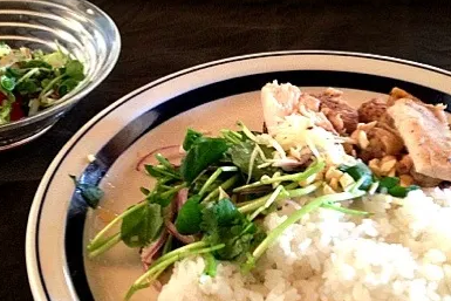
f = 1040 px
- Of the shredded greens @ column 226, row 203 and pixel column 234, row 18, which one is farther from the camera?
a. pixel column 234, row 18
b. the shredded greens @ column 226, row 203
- a
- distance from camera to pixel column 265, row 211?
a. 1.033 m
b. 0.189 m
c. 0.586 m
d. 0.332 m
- c
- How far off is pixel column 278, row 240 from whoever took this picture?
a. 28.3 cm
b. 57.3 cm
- b
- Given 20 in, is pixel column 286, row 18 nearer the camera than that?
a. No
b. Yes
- a
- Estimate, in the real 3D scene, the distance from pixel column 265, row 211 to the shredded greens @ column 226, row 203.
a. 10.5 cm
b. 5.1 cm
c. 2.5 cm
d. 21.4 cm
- c
